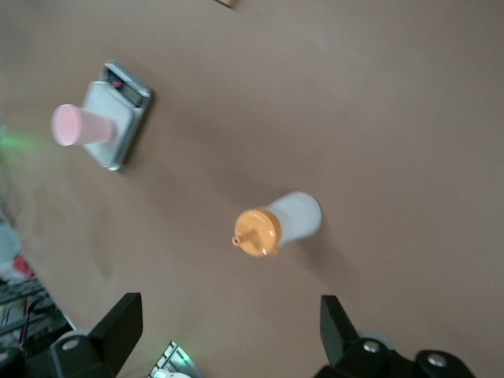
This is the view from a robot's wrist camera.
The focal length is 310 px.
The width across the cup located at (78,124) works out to 67 mm.
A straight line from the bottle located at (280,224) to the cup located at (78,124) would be 434 mm long.
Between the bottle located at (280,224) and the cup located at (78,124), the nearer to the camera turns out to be the bottle.
